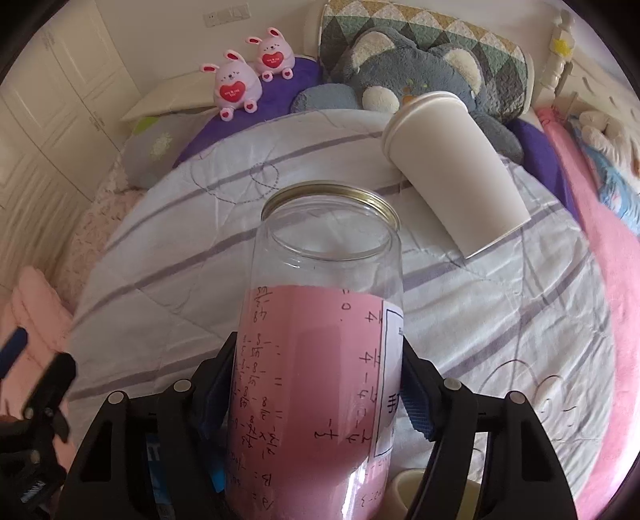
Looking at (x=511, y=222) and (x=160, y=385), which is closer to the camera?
(x=511, y=222)

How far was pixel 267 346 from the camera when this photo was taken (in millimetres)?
73

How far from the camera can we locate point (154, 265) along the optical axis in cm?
15.7

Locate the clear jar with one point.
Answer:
(321, 359)

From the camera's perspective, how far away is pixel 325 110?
20.8cm

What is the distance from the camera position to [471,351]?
0.119m

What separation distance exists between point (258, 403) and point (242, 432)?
0.046 ft

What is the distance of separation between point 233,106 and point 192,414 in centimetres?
57.6

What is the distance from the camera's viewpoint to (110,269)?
0.531 feet

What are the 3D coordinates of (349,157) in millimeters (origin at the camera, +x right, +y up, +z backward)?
(27, 91, -177)

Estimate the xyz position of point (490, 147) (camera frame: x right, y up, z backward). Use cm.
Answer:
(10.5, 7.6, -10.5)

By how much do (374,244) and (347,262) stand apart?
0.014 meters

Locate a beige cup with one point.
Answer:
(406, 494)

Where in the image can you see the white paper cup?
(451, 167)

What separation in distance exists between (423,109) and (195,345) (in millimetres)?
196

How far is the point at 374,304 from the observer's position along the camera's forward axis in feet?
0.252

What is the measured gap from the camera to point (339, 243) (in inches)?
3.43

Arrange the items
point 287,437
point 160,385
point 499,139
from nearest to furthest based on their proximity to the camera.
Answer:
point 287,437 → point 160,385 → point 499,139

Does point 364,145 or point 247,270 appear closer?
point 247,270

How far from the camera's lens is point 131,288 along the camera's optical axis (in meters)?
0.152
